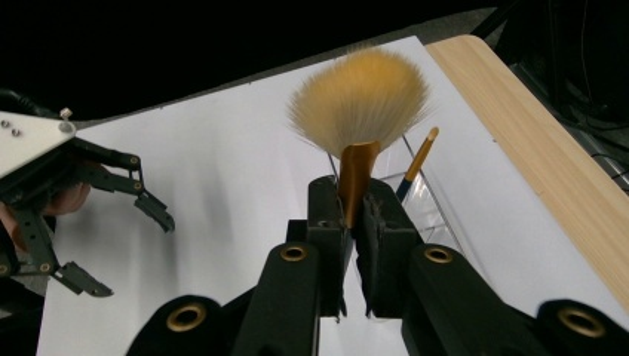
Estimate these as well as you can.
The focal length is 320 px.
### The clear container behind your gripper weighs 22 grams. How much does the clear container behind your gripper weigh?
The clear container weighs 22 grams.

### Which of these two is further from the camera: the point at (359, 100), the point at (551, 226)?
The point at (551, 226).

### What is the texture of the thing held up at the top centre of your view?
It has many fine, soft bristles fanned out in a fluffy shape.

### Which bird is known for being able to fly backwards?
The hummingbird

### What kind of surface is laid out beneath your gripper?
It is a flat white sheet or board lying on a table with a light wooden edge.

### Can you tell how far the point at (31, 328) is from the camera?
Roughly 42.8 cm.

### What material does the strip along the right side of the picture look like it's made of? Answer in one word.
Wood

